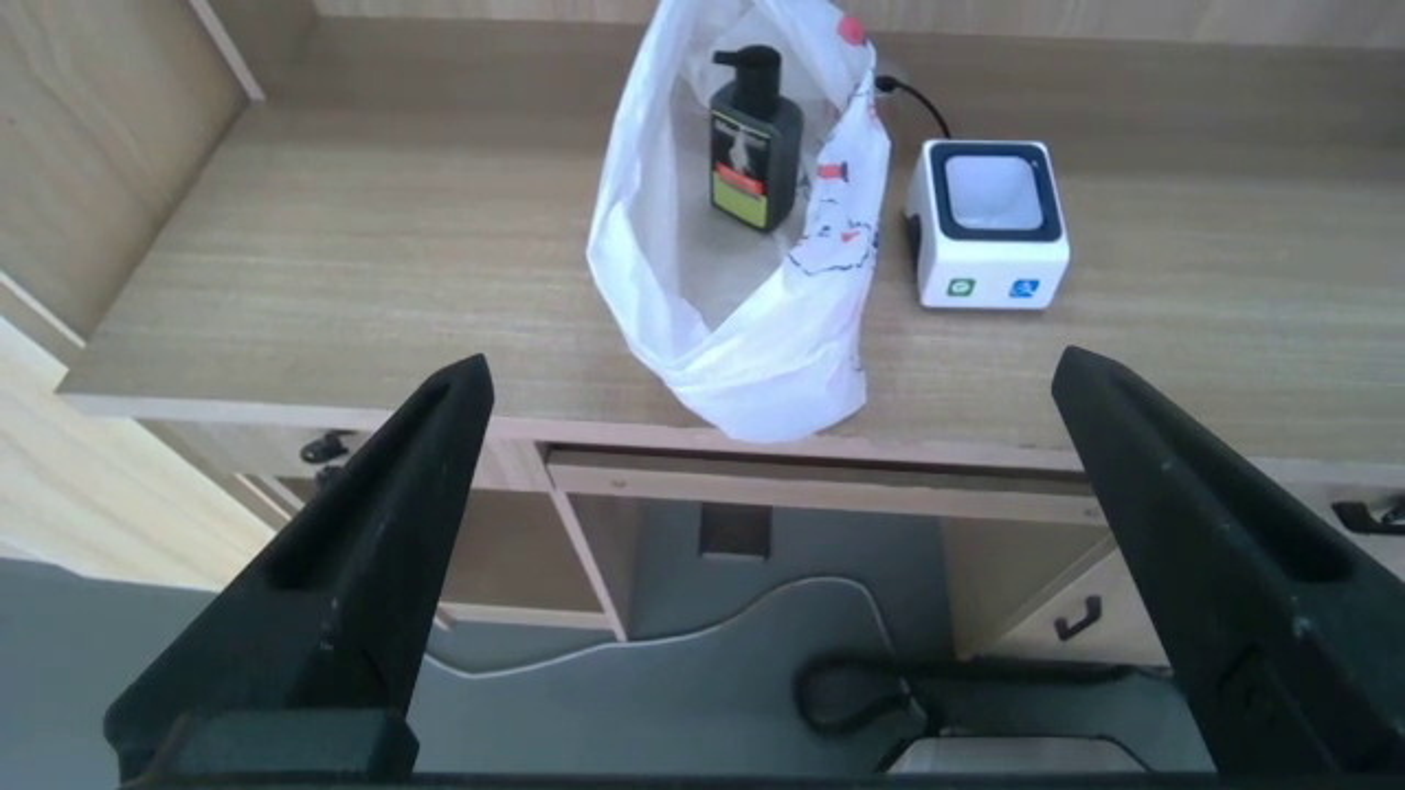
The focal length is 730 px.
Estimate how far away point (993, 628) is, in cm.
93.3
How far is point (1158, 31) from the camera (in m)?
0.708
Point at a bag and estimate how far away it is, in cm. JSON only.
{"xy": [736, 262], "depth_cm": 55.8}
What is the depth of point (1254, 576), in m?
0.081
